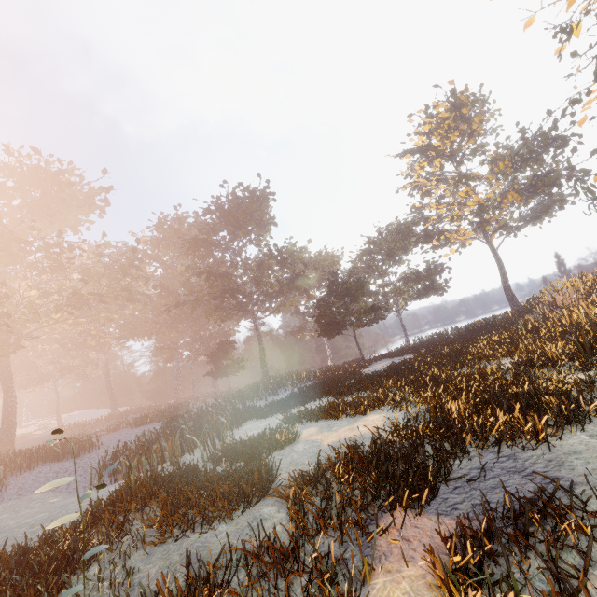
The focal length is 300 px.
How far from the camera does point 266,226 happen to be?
136 feet

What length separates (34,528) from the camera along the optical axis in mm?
7887

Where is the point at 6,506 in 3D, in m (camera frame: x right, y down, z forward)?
(-12.83, 9.10, 13.09)

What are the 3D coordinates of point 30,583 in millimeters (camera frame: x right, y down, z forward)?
(-4362, 4635, 4855)

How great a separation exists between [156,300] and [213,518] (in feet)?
158

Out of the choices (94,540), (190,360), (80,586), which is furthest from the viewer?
(190,360)

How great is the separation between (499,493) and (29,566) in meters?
8.01

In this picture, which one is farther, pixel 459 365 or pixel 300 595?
pixel 459 365

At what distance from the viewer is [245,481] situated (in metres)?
6.20

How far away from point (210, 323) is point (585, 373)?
53936mm

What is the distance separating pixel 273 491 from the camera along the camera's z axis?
19.0 feet

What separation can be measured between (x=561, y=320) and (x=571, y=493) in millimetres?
15892

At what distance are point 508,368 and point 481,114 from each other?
41.4 m

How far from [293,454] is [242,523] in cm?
282

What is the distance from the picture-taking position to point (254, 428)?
13023 mm

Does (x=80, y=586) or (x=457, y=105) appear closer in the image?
(x=80, y=586)

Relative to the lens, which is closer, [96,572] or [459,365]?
[96,572]

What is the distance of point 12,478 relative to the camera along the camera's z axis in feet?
58.5

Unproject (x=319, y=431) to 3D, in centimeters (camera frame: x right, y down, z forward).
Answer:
(66, 416, 935)

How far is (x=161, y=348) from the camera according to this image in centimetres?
5212

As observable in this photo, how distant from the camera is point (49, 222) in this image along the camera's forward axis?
35.9 meters

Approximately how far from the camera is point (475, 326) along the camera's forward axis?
1050 inches

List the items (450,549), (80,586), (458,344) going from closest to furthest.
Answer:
(450,549) → (80,586) → (458,344)
